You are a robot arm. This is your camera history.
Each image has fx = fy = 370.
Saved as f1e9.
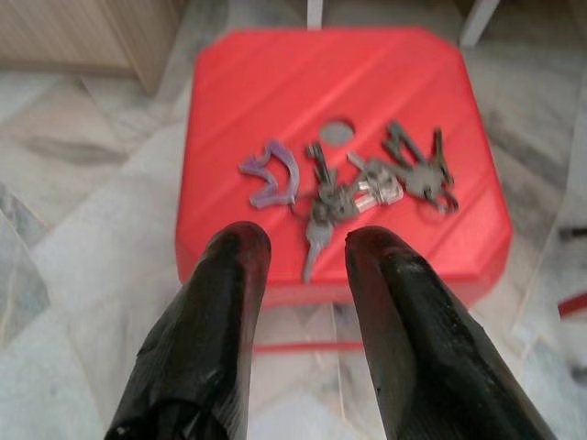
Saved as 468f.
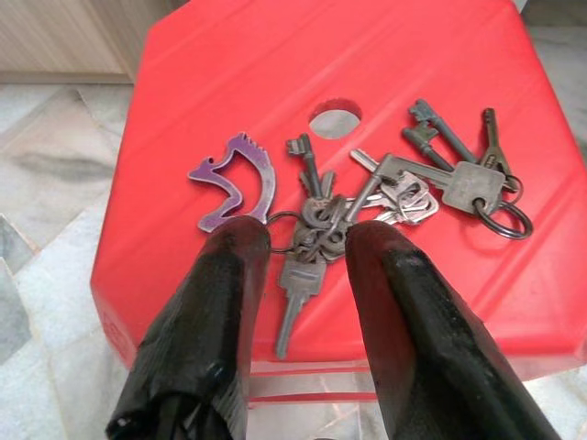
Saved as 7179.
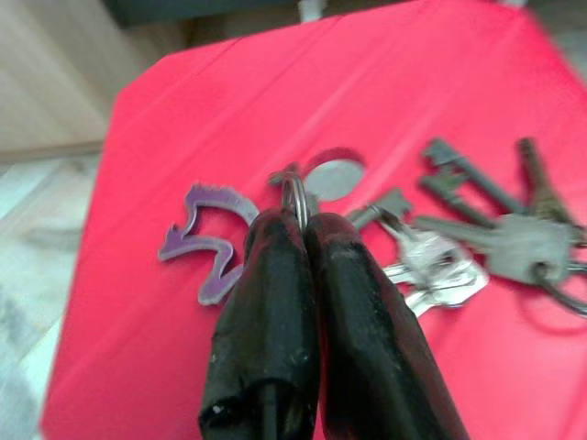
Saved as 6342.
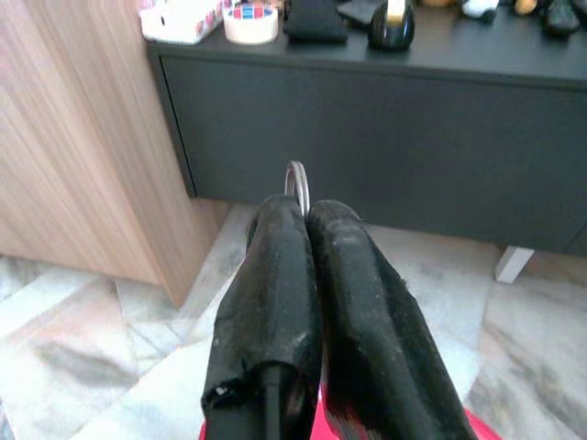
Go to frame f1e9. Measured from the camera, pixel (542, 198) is 798 millimeters away.
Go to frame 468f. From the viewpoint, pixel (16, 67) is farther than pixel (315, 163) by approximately 599 millimeters.
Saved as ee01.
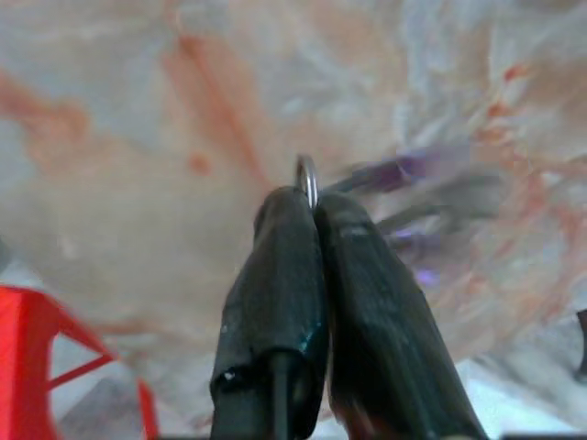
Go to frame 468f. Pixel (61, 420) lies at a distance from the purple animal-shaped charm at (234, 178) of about 602 millimeters.
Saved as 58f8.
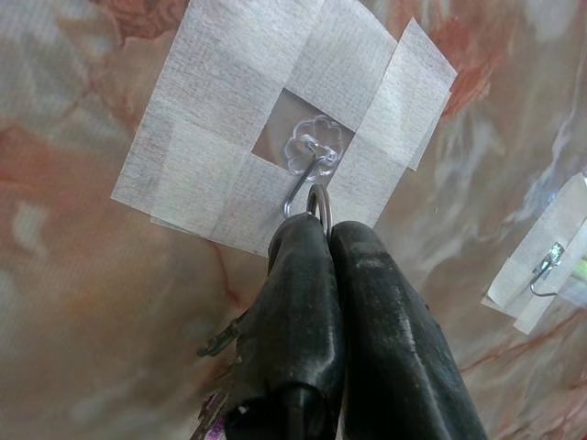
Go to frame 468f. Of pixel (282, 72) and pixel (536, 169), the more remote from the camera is pixel (282, 72).
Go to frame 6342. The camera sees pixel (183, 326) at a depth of 874 millimeters.
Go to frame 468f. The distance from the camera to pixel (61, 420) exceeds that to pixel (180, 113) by 348 millimeters.
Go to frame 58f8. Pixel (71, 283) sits 103 millimeters from the camera.
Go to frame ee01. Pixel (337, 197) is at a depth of 89 millimeters.
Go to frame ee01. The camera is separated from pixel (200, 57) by 155 millimeters.
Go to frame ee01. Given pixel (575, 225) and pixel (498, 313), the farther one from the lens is pixel (498, 313).
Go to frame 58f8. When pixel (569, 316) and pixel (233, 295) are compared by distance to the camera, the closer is pixel (233, 295).
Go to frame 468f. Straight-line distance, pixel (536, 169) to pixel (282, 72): 150 millimeters.
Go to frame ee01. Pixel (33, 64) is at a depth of 136 millimeters.
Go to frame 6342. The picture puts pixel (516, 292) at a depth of 913 millimeters.
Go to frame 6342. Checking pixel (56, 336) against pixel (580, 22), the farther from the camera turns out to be pixel (56, 336).
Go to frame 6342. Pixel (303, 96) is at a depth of 609 millimeters.
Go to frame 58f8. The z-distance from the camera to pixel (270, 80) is 108 millimeters.
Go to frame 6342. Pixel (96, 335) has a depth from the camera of 864 millimeters.
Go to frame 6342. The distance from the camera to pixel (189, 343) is 845 millimeters.
